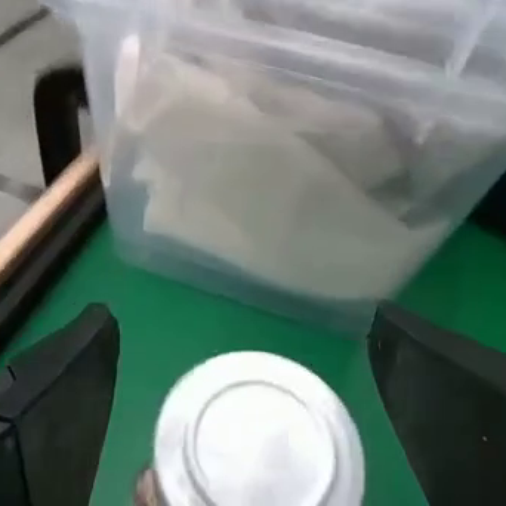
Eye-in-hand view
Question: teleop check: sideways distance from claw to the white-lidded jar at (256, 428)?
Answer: right: 3 mm

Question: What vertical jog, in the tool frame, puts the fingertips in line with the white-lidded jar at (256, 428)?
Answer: down: 18 mm

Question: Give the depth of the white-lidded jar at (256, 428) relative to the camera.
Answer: 104 mm

